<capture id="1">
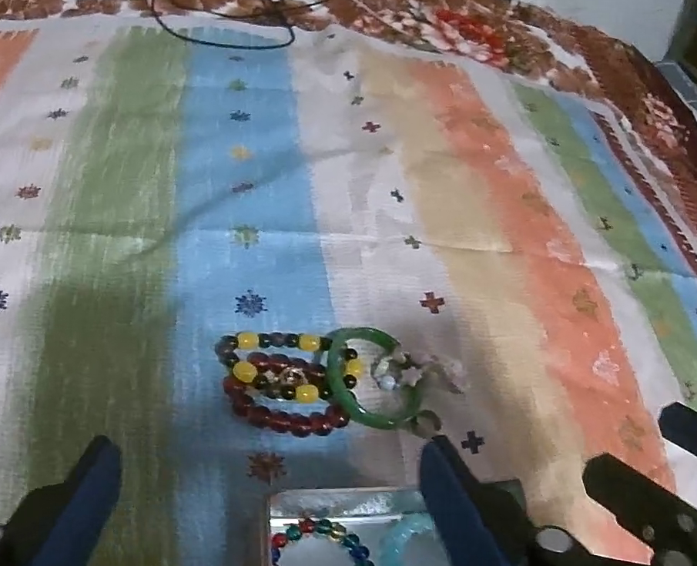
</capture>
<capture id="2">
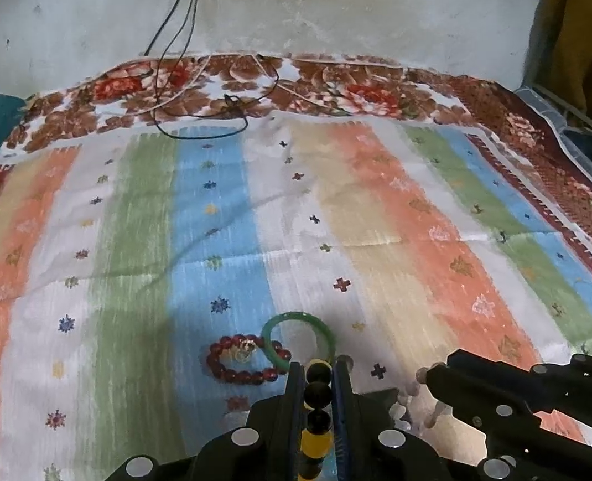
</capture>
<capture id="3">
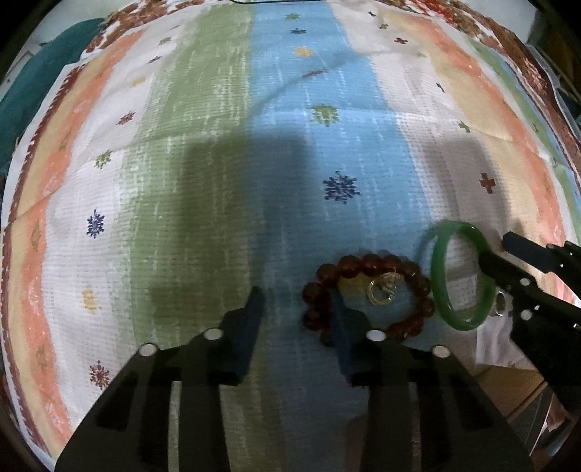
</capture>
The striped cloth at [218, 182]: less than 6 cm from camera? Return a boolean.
false
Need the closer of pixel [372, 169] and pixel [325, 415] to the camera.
pixel [325, 415]
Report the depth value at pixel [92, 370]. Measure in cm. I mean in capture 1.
25.8
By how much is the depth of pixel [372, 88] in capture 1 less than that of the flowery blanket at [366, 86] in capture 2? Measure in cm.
30.0
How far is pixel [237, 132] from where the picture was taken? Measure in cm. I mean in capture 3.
14.2
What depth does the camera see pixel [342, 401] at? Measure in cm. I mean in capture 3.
10.3
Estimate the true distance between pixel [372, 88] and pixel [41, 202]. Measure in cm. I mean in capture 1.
40.8
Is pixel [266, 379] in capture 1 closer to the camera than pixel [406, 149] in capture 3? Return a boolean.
false
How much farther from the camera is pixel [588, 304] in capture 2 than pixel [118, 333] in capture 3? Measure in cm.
31.0
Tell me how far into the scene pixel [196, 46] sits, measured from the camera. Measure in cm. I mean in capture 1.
52.7
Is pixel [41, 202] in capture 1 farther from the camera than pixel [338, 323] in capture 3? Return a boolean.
true
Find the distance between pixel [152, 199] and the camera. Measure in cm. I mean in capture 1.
35.8
